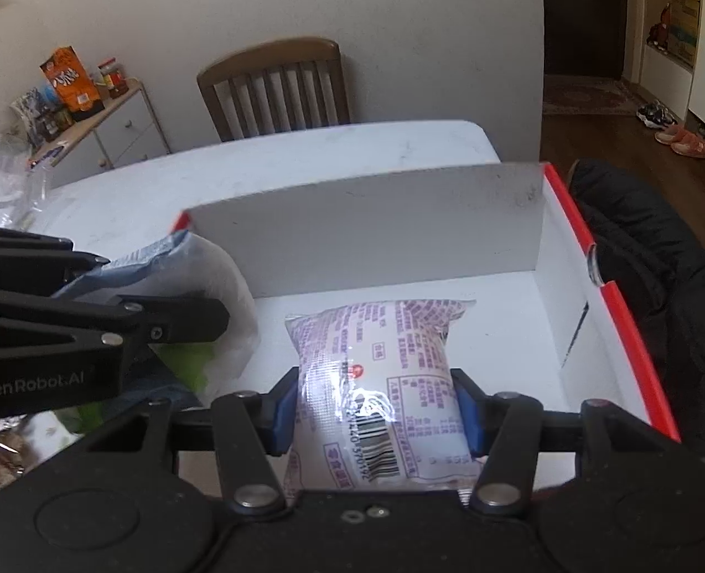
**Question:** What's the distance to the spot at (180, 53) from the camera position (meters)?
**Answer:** Maybe 1.080 m.

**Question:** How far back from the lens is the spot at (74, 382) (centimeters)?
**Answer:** 9.1 cm from the camera.

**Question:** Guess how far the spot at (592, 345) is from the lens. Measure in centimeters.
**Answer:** Around 19.5 cm.

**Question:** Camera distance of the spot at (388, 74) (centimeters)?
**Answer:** 110.3 cm from the camera.

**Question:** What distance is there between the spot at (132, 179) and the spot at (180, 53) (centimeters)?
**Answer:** Best guess: 73.3 cm.

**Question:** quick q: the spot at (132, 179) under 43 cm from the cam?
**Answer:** No

